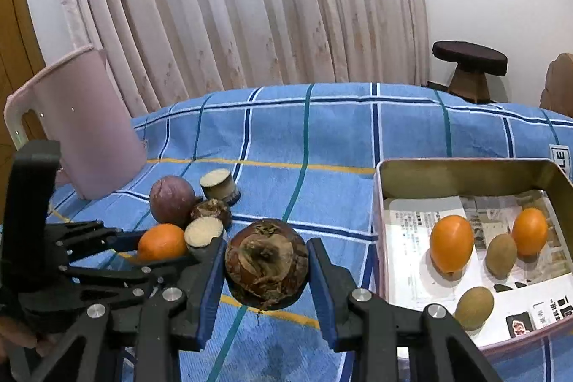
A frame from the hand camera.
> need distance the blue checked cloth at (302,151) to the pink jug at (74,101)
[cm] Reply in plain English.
That's roughly 30.6 cm.
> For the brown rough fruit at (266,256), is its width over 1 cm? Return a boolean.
True
